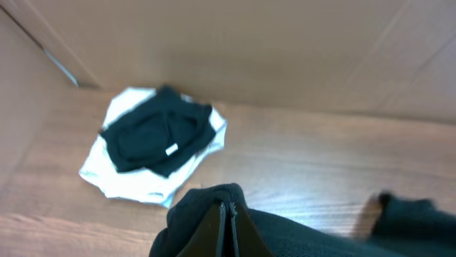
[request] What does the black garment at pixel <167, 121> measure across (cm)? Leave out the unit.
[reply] 22
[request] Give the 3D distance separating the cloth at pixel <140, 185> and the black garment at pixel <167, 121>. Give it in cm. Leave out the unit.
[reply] 15
